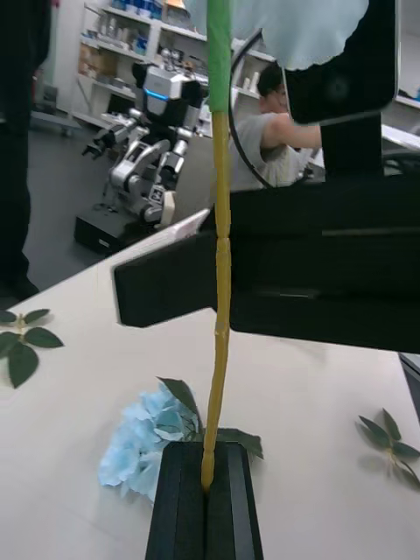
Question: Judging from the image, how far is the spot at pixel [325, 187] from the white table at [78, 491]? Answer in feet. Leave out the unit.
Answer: 1.3

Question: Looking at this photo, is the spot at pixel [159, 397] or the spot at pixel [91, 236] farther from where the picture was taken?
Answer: spot at pixel [91, 236]

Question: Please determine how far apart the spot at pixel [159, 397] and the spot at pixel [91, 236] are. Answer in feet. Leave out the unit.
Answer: 7.2

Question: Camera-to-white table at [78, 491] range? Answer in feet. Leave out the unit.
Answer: 1.2

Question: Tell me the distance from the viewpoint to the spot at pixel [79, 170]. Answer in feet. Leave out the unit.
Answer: 13.0

